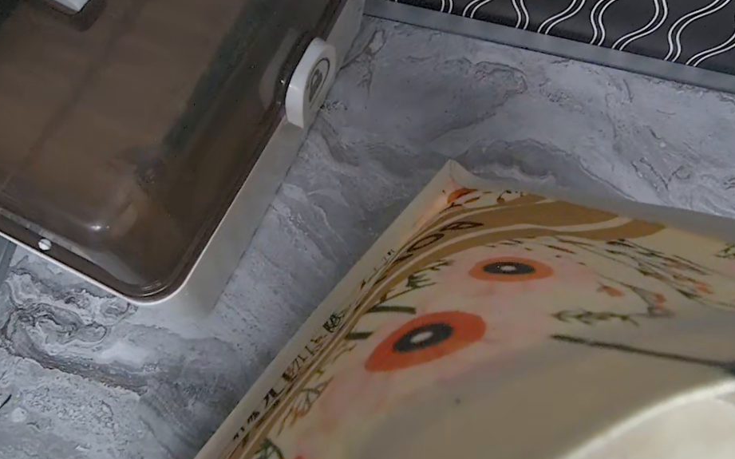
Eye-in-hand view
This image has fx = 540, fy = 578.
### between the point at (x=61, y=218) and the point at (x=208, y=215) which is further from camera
point at (x=208, y=215)

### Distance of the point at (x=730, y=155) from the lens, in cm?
52.5

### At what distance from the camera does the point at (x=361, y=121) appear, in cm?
50.0

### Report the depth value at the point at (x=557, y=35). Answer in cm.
56.5

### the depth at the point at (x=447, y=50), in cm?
53.4

